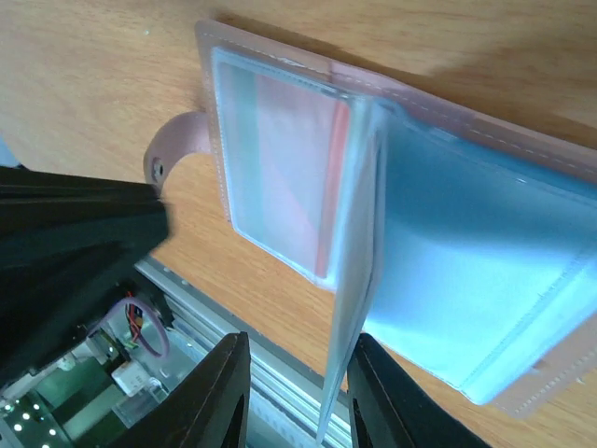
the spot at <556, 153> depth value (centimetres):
8.4
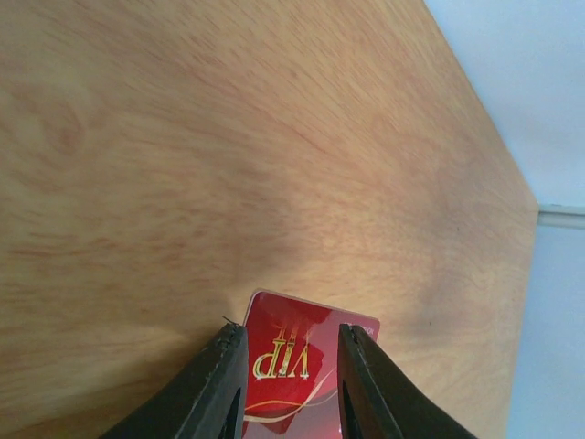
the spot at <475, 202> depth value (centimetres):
27.7
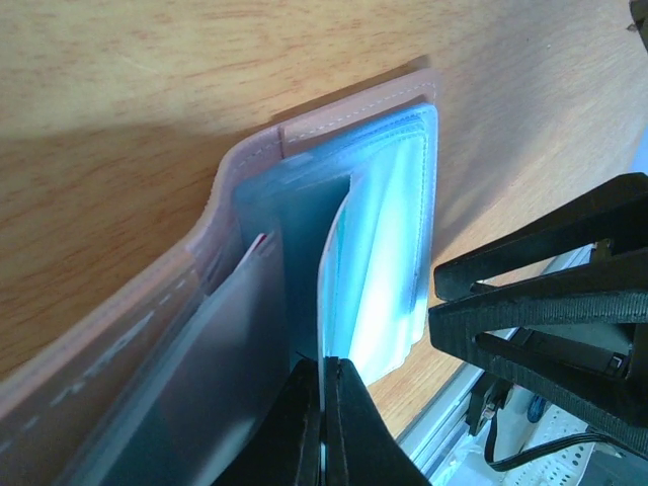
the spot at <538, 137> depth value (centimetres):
20.7
